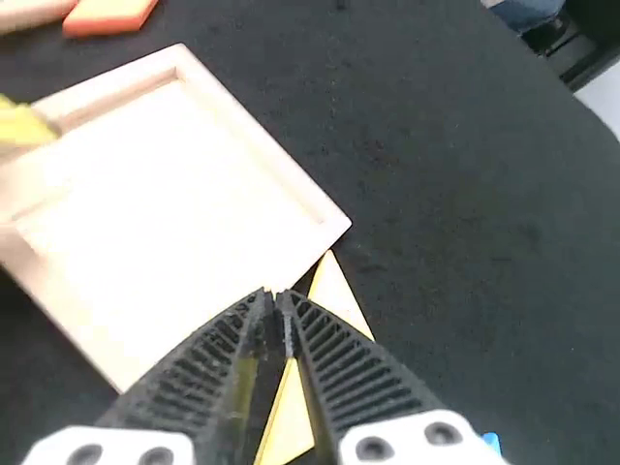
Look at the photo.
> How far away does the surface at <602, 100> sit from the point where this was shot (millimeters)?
1161 mm
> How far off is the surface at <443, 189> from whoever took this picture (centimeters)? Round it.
26 cm
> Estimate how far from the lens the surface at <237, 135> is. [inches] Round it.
8 in
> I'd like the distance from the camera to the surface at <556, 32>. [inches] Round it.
43 in
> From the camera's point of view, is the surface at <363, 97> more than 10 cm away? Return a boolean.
true
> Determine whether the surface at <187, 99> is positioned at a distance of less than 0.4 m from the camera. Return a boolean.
true
